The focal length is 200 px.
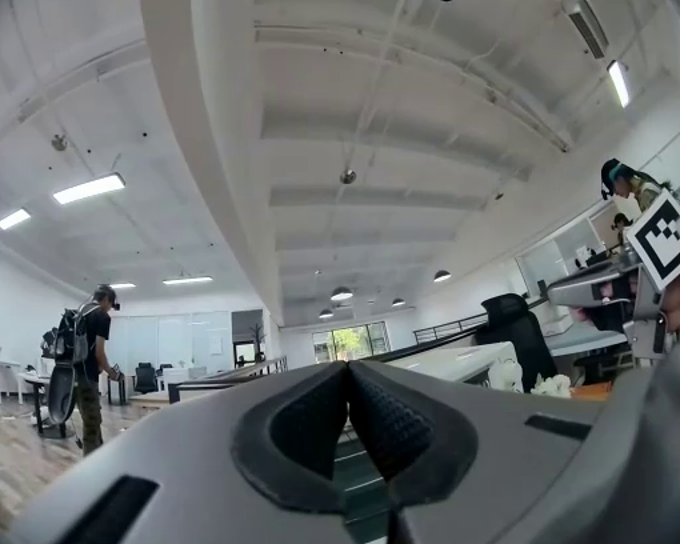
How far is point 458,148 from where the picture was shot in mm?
2800

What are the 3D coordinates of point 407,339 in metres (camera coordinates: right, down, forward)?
(2.270, 2.304, 6.444)

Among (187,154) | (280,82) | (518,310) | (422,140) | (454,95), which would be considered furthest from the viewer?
(422,140)

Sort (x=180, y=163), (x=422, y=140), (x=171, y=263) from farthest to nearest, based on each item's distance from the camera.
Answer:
(x=171, y=263) → (x=422, y=140) → (x=180, y=163)

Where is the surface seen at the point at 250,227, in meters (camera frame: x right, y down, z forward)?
(-0.904, -0.444, 1.893)

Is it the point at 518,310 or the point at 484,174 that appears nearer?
the point at 518,310

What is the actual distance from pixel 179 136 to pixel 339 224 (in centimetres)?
389.0

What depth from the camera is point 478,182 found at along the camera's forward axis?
12.270 feet

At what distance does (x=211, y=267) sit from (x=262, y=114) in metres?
3.953

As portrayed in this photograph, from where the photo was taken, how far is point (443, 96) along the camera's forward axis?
6.211 ft

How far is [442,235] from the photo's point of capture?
5.614 metres

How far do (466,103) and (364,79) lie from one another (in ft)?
4.939

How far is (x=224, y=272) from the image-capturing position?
4796 millimetres

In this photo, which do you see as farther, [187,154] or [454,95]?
[454,95]

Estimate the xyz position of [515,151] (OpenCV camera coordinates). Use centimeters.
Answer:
(345.3, -236.1, 278.7)

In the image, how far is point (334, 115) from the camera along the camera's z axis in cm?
211.2

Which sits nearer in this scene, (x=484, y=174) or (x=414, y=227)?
(x=484, y=174)

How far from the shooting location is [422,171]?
3.375 meters

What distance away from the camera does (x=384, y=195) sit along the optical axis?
3.930 metres

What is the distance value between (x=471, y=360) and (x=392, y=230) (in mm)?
5134

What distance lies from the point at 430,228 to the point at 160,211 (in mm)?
6303

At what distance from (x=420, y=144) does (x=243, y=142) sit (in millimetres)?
2588

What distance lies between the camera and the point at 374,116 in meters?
2.188
